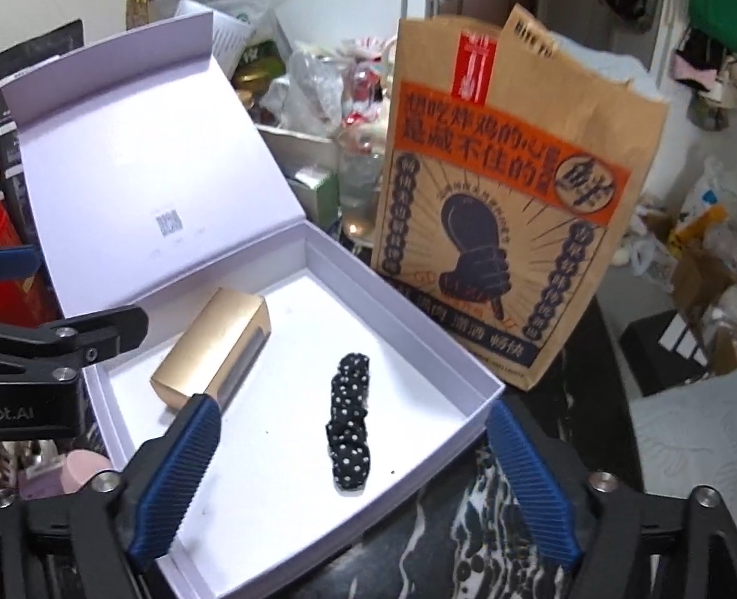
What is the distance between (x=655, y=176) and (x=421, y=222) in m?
1.945

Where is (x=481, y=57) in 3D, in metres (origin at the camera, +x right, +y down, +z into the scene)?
(0.059, -0.123, 0.173)

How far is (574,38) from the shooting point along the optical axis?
6.879 ft

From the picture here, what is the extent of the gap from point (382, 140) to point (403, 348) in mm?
220

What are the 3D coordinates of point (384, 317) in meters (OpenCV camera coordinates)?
(0.012, 0.014, 0.311)

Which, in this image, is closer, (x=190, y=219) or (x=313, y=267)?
(x=190, y=219)

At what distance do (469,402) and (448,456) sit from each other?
43 mm

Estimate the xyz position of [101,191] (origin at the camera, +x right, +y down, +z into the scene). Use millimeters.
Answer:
(-226, -90, 277)

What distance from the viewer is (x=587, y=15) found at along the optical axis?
1.833 meters

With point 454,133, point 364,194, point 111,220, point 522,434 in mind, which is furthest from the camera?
point 364,194

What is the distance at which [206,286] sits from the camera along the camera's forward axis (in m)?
0.315

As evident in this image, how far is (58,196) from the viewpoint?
26.0cm

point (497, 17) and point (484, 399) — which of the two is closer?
point (484, 399)

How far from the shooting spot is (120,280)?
10.71 inches

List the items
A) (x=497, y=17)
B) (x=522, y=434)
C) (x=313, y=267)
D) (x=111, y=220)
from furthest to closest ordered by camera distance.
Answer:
(x=497, y=17) > (x=313, y=267) > (x=111, y=220) > (x=522, y=434)

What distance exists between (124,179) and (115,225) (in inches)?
1.70

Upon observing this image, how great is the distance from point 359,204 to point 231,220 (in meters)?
0.140

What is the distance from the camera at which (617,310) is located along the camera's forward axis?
4.438 feet

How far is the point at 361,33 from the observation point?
31.08 inches

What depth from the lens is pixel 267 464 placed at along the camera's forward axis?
248 millimetres

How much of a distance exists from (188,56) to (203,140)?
11.5cm

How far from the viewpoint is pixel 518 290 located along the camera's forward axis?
0.808 feet

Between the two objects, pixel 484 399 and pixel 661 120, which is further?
pixel 484 399
